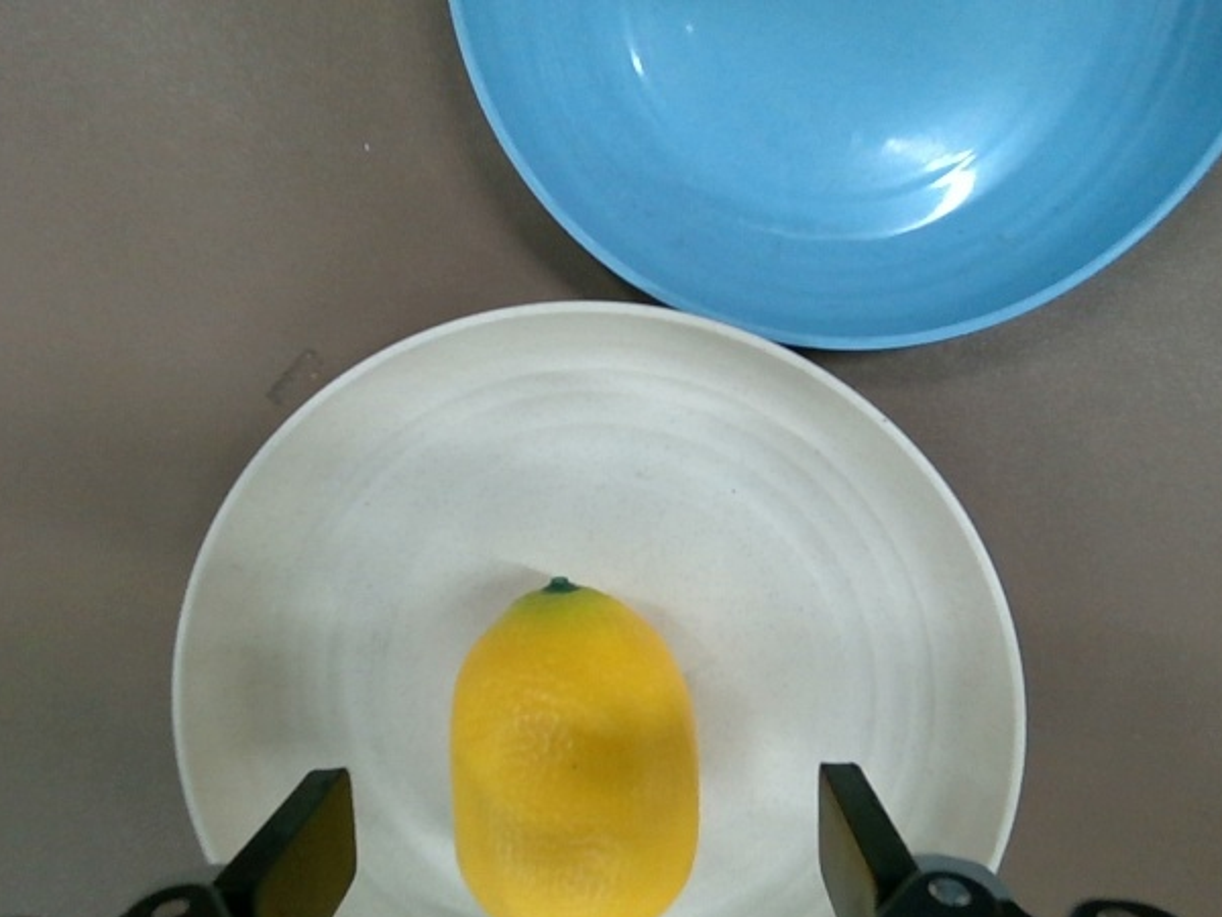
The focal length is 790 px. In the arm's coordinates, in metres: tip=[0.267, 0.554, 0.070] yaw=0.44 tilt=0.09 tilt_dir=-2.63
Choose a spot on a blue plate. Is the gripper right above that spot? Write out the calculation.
Blue plate: pixel (834, 174)
Going straight down, the gripper lands at: (591, 764)
Error right in the picture ≈ 0.060 m
Error up in the picture ≈ 0.137 m
Picture right, in the arm's axes = (cos(yaw), sin(yaw)) = (cos(0.44), sin(0.44)) = (0.905, 0.426)
Picture up, in the arm's axes = (-sin(yaw), cos(yaw)) = (-0.426, 0.905)
Move = error right * picture right + error up * picture up = 0.060 * (0.905, 0.426) + 0.137 * (-0.426, 0.905) = (-0.004, 0.150) m
Goal = tip + move = (0.267, 0.554) + (-0.004, 0.150) = (0.263, 0.704) m
Distance to move = sqrt((-0.004)^2 + 0.150^2) = 0.150 m
Lined up (within 0.02 m)? 0.150 >= 0.02, so no
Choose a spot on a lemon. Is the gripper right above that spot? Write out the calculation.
Lemon: pixel (573, 708)
Going straight down, the gripper lands at: (591, 764)
Error right in the picture ≈ -0.004 m
Error up in the picture ≈ 0.011 m
Picture right, in the arm's axes = (cos(yaw), sin(yaw)) = (cos(0.44), sin(0.44)) = (0.905, 0.426)
Picture up, in the arm's axes = (-sin(yaw), cos(yaw)) = (-0.426, 0.905)
Move = error right * picture right + error up * picture up = -0.004 * (0.905, 0.426) + 0.011 * (-0.426, 0.905) = (-0.008, 0.008) m
Goal = tip + move = (0.267, 0.554) + (-0.008, 0.008) = (0.259, 0.562) m
Distance to move = sqrt((-0.008)^2 + 0.008^2) = 0.011 m
Lined up (within 0.02 m)? 0.011 < 0.02, so yes
